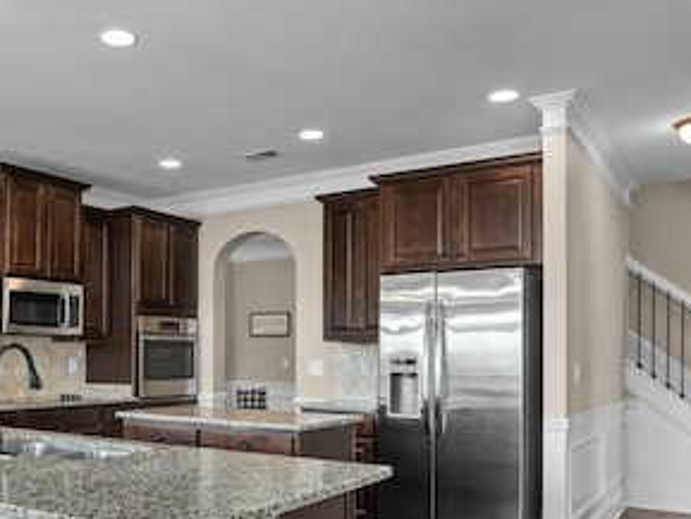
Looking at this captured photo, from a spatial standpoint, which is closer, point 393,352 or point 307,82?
point 307,82

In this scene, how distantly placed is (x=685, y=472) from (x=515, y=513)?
2309mm

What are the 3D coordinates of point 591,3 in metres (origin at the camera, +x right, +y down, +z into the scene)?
(0.91, -0.95, 3.32)

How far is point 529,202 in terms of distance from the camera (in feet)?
15.5

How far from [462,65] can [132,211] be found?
310 cm

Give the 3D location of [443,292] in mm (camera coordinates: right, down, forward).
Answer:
(557, 214, 4815)

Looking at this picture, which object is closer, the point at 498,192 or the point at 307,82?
the point at 307,82

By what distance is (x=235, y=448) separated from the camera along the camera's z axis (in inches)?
158

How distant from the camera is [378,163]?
5709mm

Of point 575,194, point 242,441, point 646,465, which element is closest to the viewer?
point 242,441

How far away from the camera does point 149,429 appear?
4.32 metres

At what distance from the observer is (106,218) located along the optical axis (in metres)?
6.15

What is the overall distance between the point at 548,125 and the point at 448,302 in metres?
1.10

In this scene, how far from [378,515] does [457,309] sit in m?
1.36

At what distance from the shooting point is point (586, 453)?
16.6 feet

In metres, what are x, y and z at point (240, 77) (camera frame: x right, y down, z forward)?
(-0.53, -0.88, 3.95)

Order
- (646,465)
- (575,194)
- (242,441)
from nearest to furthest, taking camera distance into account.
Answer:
(242,441) → (575,194) → (646,465)

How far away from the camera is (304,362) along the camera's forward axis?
602 cm

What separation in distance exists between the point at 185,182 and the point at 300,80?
2414mm

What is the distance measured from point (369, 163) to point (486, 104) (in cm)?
136

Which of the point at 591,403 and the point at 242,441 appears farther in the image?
the point at 591,403

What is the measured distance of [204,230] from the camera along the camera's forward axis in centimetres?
668

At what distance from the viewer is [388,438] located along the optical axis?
4850mm
